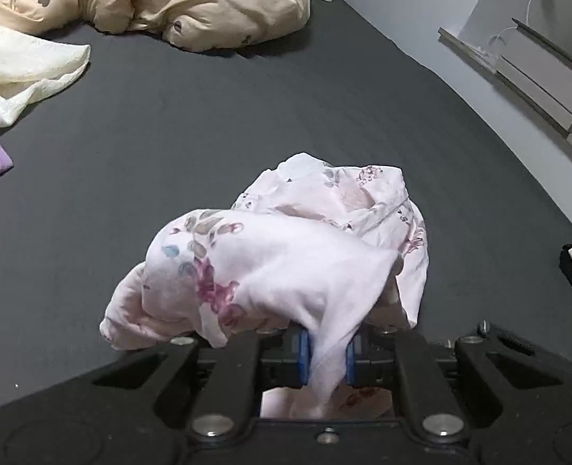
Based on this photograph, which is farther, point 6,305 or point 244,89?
point 244,89

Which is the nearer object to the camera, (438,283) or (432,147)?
(438,283)

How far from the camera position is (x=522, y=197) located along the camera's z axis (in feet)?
2.29

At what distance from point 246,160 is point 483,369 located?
0.44 metres

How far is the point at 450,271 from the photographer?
46.1 cm

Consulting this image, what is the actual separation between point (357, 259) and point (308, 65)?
0.77 m

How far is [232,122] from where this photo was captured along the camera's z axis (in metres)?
0.54

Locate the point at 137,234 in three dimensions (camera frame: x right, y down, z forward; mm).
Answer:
(-138, 3, 348)

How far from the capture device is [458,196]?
608mm

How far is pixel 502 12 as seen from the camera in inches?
37.39

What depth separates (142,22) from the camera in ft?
2.12

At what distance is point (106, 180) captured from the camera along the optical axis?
0.38m

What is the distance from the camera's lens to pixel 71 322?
265 mm

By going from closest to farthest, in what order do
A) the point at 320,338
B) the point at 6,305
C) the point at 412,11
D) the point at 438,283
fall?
1. the point at 320,338
2. the point at 6,305
3. the point at 438,283
4. the point at 412,11

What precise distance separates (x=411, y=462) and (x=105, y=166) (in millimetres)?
417

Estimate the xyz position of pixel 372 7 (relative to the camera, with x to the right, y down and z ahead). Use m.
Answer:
(0.343, -0.950, 1.440)

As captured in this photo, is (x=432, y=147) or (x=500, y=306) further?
(x=432, y=147)

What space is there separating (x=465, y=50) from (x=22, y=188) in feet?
3.69

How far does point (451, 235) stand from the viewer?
51.8 cm

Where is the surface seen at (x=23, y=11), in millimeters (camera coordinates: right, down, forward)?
(-452, -353, 468)

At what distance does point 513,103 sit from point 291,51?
1.884 feet

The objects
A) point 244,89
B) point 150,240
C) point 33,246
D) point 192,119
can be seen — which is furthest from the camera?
point 244,89

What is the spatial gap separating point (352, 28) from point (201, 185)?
1.08 m
